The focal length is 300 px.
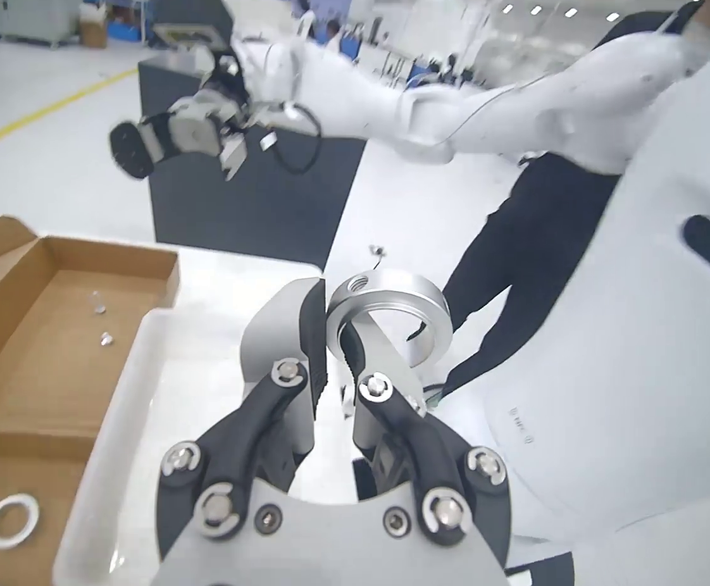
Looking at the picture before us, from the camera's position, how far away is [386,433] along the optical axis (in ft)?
0.27

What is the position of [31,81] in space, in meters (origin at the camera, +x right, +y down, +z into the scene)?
(-3.259, -2.168, 2.613)

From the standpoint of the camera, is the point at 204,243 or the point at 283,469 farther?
the point at 204,243

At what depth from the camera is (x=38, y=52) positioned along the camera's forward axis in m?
3.24

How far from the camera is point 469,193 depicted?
13.762ft

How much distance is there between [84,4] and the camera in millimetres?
3666

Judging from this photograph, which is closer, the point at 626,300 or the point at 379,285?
the point at 379,285

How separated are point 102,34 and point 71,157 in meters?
3.83

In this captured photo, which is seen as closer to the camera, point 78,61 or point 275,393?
point 275,393

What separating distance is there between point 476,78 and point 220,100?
6.71 meters

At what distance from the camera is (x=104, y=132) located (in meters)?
2.35

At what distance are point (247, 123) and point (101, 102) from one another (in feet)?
12.35

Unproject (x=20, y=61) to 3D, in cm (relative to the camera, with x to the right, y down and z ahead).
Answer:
(-384.7, -272.2, 291.1)

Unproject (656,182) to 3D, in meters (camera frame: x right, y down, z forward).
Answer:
(0.242, -0.089, 0.246)

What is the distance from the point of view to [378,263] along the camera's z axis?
221.2 centimetres

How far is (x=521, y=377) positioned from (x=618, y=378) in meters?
0.11

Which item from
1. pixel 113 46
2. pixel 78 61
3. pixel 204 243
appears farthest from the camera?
pixel 113 46

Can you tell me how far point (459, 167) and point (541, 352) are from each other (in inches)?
208.60

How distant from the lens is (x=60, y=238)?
45.0 cm

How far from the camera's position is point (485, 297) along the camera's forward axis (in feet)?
3.67

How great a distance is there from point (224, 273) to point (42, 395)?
0.35 metres

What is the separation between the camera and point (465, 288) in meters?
1.14

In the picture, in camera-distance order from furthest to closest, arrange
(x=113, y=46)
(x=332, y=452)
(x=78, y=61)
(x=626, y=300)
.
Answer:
(x=113, y=46)
(x=78, y=61)
(x=332, y=452)
(x=626, y=300)
